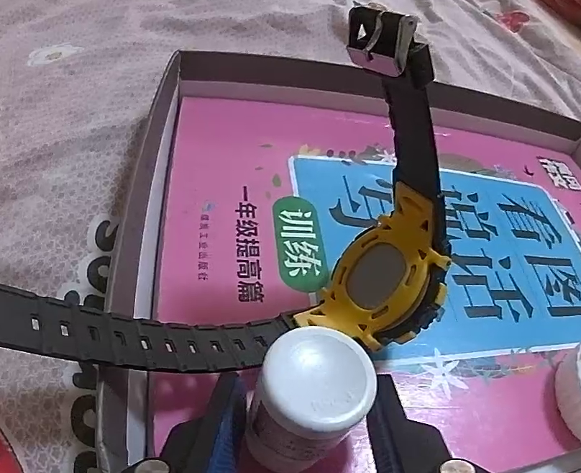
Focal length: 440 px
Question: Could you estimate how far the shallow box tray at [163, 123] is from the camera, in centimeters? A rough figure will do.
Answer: About 20 cm.

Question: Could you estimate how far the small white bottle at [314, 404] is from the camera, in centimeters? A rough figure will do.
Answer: About 9 cm.

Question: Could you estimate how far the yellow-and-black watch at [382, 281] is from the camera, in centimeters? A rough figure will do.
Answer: About 14 cm.

